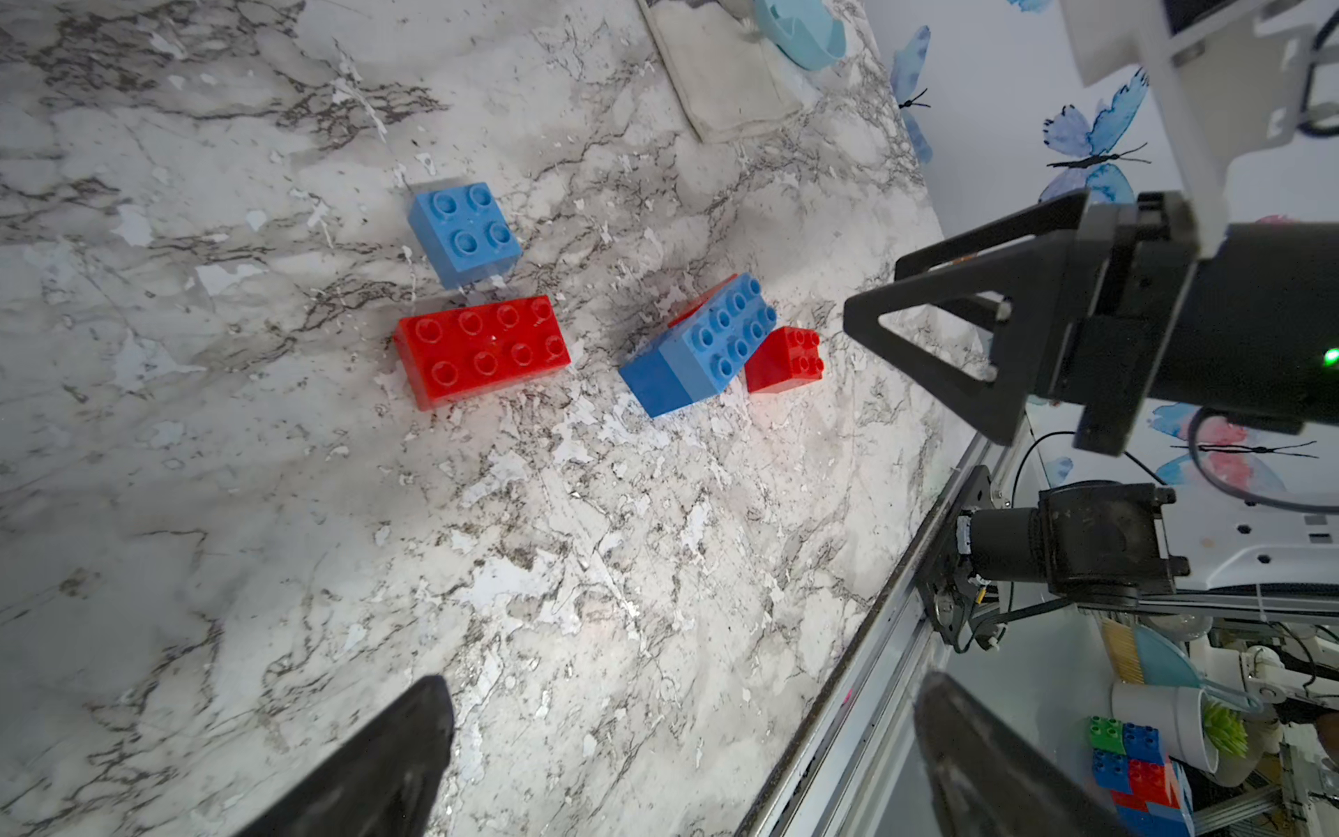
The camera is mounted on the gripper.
[request] Suppose a robot must pull the lego @ <457, 222>, not push it, so it ends up further off-centre in the image. Which side of the lego @ <457, 222> should the gripper hold, left or right?
[reply] left
[request] Suppose the lego @ <457, 222> leans over sideways onto the small blue brick @ <1109, 765>. Which side of the lego @ <457, 222> should be propped, right or left, camera's view?
[reply] right
